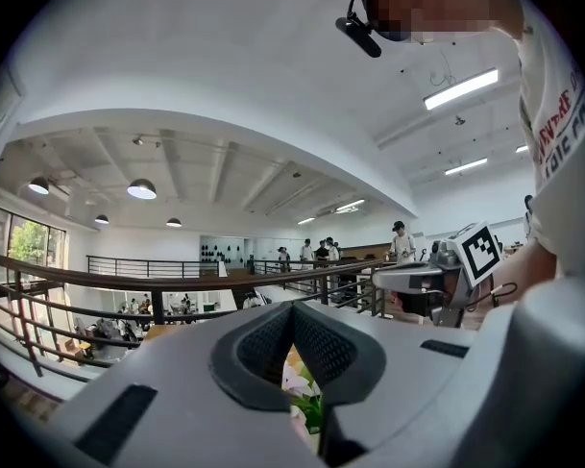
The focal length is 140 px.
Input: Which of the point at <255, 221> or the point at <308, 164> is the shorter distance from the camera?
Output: the point at <308, 164>
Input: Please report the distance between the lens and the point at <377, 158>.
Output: about 2.55m
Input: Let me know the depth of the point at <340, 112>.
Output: about 2.01m
